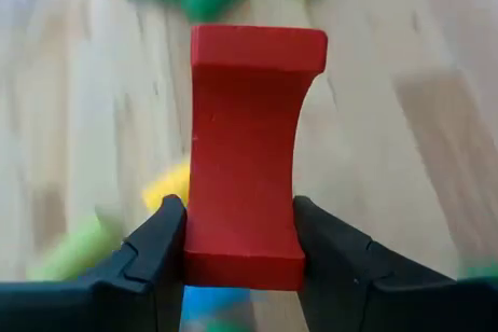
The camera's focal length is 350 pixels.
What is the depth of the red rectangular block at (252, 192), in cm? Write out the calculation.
Physical size ≈ 6.4 cm
Edge pixels: (248, 287), (259, 27)
Size in the image = sqrt((259 - 248)^2 + (287 - 27)^2) = 260 px
Distance from the camera = focal length * physical size / size in the image = 350 * 6.4 / 260 = 8.6 cm
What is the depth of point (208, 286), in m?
0.089
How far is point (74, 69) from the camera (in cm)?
32.4
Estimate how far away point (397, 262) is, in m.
0.064
